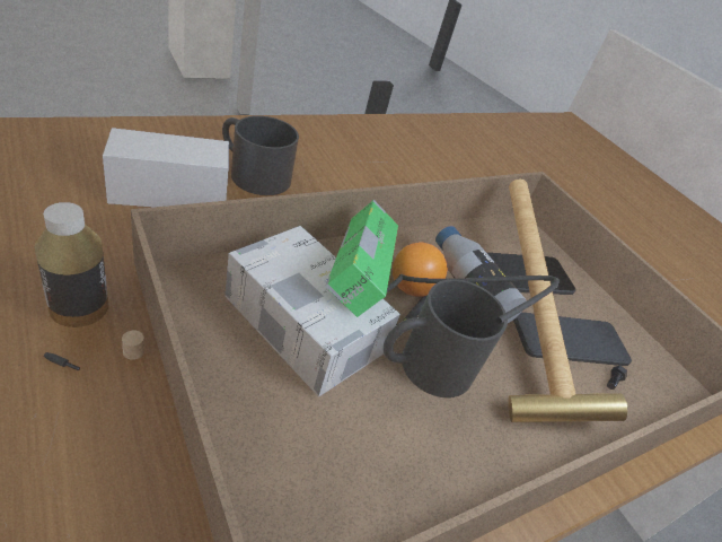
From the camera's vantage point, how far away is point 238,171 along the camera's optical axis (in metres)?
0.735

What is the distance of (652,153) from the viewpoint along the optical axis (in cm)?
111.9

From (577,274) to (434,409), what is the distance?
36.0cm

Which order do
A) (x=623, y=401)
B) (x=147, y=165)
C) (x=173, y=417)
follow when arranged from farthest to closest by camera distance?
(x=147, y=165), (x=623, y=401), (x=173, y=417)

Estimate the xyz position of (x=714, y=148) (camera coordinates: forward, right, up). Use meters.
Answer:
(1.013, 0.669, 0.231)

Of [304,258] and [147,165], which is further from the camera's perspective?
[147,165]

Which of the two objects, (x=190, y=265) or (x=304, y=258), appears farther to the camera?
(x=190, y=265)

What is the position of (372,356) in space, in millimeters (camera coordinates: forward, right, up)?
(560, 12, -89)

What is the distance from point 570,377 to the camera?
1.817ft

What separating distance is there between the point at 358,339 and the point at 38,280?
0.337 meters

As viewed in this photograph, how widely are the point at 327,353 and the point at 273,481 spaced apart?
11.6 cm

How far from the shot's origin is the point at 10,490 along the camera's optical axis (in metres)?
0.402

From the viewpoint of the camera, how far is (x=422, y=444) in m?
0.510

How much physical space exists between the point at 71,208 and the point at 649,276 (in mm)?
675

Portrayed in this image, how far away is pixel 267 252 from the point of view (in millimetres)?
561

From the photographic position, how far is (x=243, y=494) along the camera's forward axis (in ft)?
1.433

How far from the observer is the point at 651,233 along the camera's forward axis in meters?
0.927

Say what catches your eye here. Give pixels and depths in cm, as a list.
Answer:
- mug (443,349): 51.3 cm
- phone (578,340): 65.9 cm
- bottle (476,264): 61.4 cm
